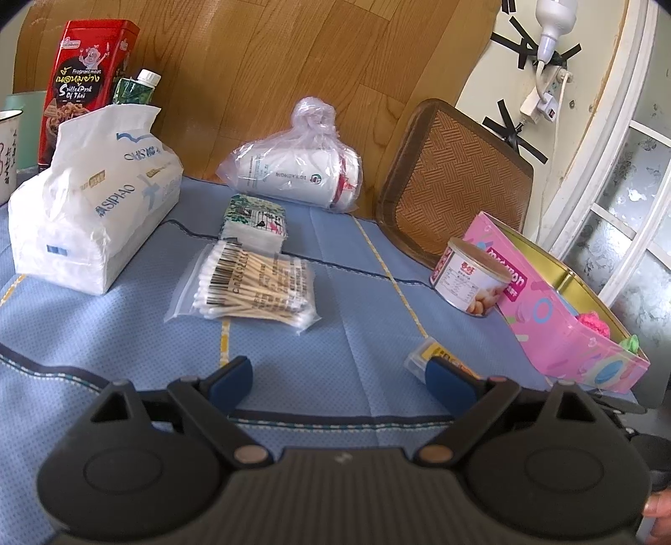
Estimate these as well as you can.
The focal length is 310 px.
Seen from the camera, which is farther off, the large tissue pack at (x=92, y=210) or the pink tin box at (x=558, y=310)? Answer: The pink tin box.
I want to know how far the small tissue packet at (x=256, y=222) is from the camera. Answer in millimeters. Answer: 243 millimeters.
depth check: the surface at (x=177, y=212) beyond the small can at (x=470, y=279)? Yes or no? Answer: No.
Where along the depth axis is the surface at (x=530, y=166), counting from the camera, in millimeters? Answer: 552 millimeters.
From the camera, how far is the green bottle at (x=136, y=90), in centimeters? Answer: 22.5 centimeters.
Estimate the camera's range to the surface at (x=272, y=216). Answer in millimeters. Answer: 266 millimeters.
